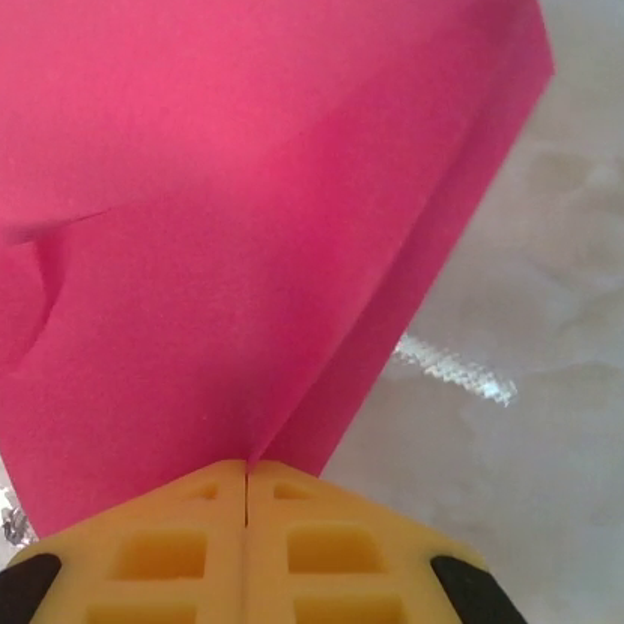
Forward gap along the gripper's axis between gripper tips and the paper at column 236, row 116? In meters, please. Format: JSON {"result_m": 0.025}
